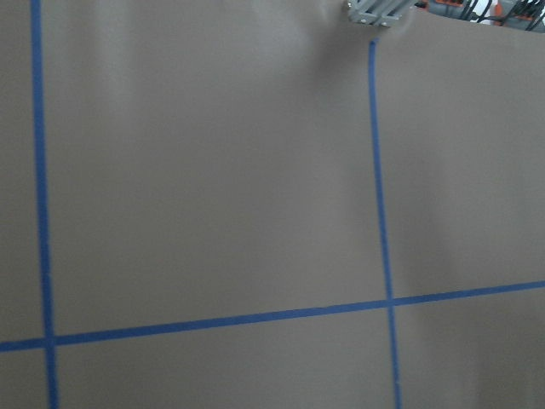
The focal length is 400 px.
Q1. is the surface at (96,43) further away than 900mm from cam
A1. No

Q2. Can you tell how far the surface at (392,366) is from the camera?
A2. The depth is 516mm.

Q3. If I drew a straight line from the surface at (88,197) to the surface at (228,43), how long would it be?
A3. Looks like 241mm.

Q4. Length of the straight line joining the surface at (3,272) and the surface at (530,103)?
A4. Looks like 746mm.

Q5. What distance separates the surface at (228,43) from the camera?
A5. 476mm, roughly.

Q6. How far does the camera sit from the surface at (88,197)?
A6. The depth is 420mm.

